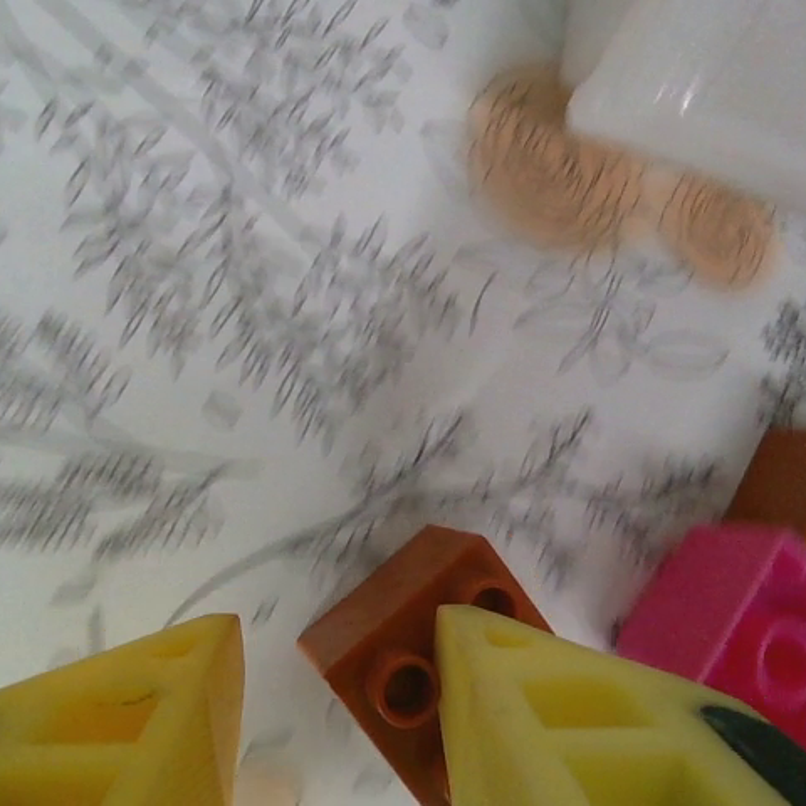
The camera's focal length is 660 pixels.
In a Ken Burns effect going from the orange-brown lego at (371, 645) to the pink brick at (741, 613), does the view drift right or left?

right

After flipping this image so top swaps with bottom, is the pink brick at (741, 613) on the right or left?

right

